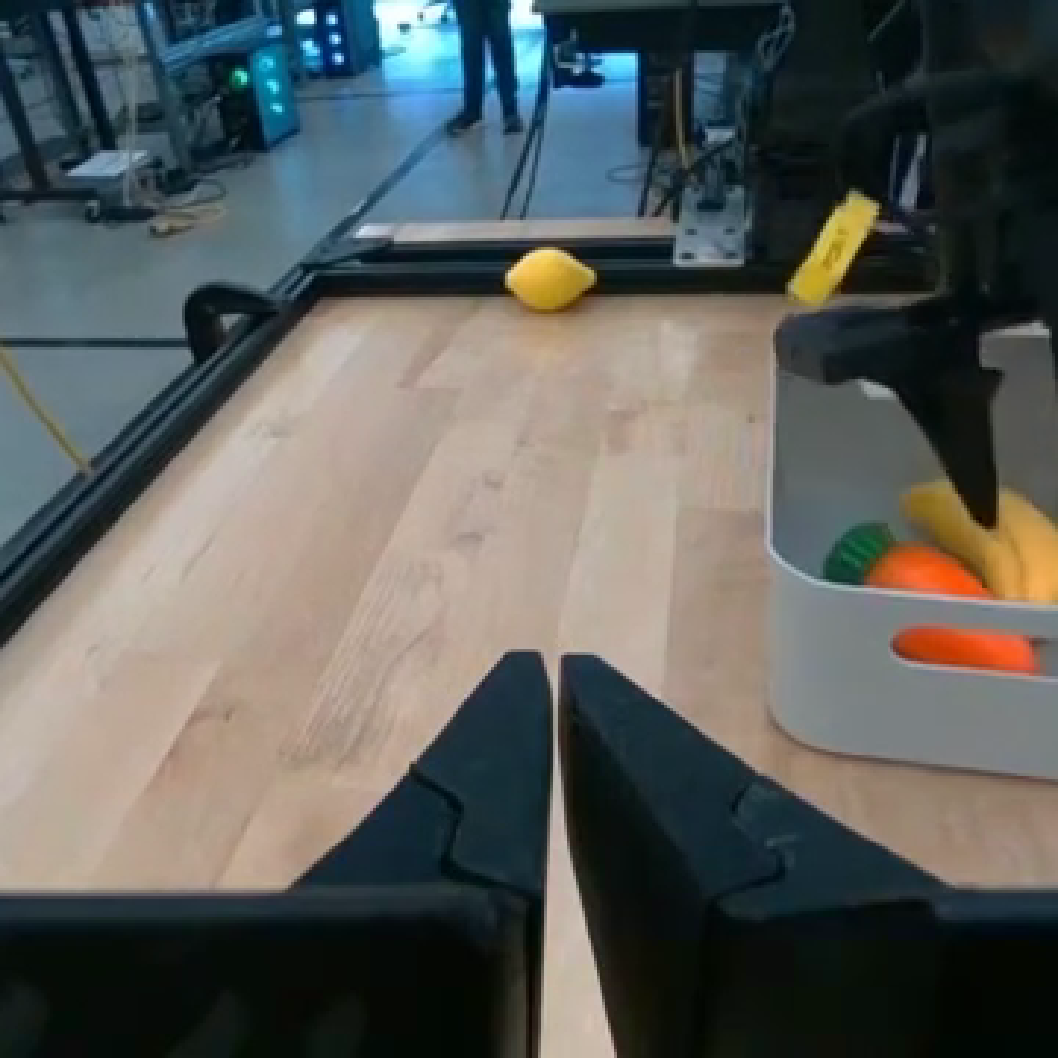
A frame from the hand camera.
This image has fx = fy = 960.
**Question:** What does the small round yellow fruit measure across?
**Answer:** around 2.0 inches

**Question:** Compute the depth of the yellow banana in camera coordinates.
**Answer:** around 15.0 inches

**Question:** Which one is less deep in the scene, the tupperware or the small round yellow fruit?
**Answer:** the tupperware

